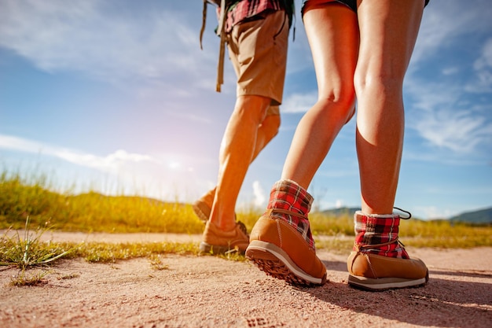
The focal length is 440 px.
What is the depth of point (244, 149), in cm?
127.3
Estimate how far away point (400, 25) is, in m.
0.888
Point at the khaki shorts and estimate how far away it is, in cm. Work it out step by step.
Pixel: (261, 56)
Endpoints: (260, 14), (267, 113)
Size in pixels = sqrt((267 - 260)^2 + (113 - 14)^2) = 99 px
Actual size: about 29.3 cm
Distance from the camera = focal length * actual size / size in pixels = 440 * 29.3 / 99 = 130.2 cm
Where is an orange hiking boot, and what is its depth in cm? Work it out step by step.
Pixel: (286, 239)
Endpoints: (277, 182), (294, 284)
Size in pixels = sqrt((294 - 277)^2 + (284 - 182)^2) = 103 px
Actual size: about 19.3 cm
Distance from the camera = focal length * actual size / size in pixels = 440 * 19.3 / 103 = 82.4 cm
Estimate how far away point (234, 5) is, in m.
1.376
